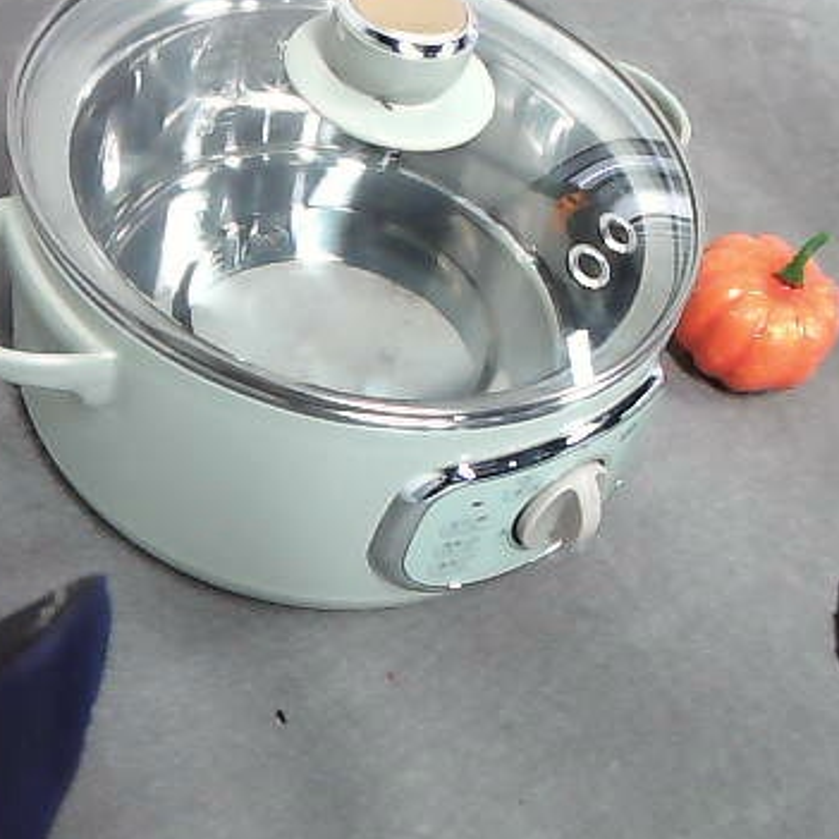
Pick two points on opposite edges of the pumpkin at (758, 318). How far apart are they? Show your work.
Real span ≈ 7.8 cm
Edge pixels: (758, 235), (758, 390)
Span in the image = 390 - 235 = 155 px
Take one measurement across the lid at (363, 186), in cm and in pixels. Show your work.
Real span ≈ 24.1 cm
Edge pixels: (23, 62), (681, 303)
Span in the image = √((681 - 23)² + (303 - 62)²) = 701 px
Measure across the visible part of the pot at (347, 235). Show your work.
Real span ≈ 23.6 cm
Edge pixels: (10, 101), (635, 438)
Span in the image = √((635 - 10)² + (438 - 101)²) = 710 px
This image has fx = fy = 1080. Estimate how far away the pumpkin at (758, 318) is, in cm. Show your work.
Depth = focal length · real span / span in the image = 1080 · 7.8 / 155 = 54.3 cm
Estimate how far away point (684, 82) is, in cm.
71.8
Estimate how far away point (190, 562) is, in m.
0.384
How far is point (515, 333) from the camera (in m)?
0.485
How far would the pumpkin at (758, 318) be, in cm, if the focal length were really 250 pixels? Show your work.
Depth = focal length · real span / span in the image = 250 · 7.8 / 155 = 12.6 cm
